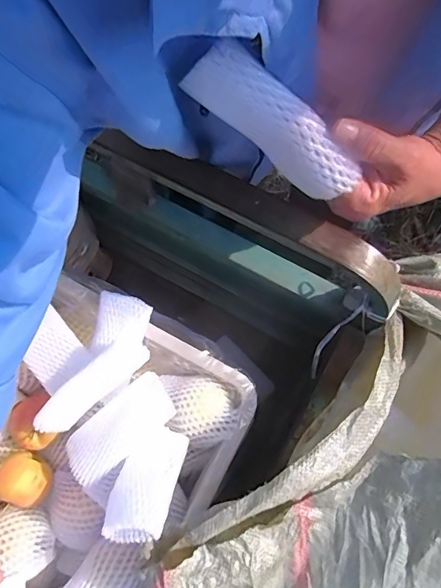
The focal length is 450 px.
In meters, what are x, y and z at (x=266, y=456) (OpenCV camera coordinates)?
(0.077, 0.270, 0.755)

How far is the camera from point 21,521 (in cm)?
54.1

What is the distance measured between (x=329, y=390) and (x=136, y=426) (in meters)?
0.23

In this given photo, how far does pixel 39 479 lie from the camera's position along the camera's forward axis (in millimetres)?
546

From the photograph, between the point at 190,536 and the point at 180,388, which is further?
the point at 180,388

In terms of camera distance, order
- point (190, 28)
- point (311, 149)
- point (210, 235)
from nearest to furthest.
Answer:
point (190, 28) → point (311, 149) → point (210, 235)

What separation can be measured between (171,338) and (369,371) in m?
0.23

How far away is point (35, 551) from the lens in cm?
52.9

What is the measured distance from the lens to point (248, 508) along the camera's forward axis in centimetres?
41.1

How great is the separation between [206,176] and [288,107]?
0.764 ft

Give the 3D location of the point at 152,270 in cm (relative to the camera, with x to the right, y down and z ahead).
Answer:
(-14.4, -5.0, 95.5)

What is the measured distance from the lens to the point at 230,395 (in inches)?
21.84

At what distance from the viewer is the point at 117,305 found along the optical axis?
542 millimetres

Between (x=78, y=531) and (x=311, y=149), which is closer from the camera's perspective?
(x=311, y=149)

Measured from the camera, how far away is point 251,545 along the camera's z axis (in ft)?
1.41

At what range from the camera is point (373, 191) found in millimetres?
330

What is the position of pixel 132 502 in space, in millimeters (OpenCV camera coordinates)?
(-87, 206, 449)

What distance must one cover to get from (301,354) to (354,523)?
1.322ft

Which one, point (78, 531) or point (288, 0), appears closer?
point (288, 0)

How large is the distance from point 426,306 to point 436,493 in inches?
8.37

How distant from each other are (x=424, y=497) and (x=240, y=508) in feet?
0.57

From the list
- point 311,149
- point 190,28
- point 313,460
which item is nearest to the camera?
point 190,28

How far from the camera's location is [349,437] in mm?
432
